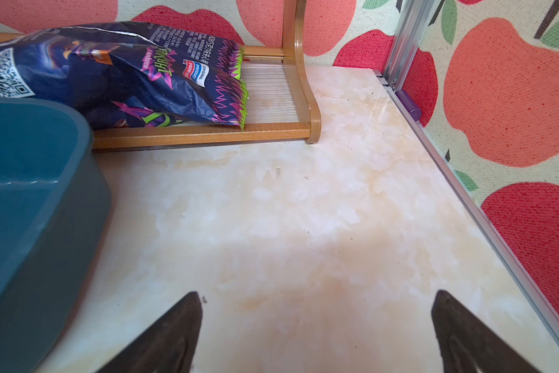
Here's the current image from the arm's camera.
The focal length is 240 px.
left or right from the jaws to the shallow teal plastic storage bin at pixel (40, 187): left
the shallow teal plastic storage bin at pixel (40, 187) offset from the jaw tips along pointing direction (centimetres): 9
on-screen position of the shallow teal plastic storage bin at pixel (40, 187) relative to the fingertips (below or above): above
